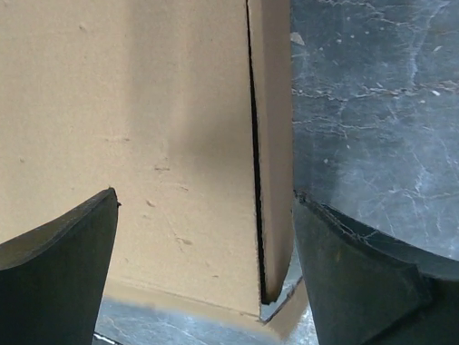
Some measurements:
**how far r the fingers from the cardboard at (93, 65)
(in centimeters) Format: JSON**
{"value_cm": 8.4}

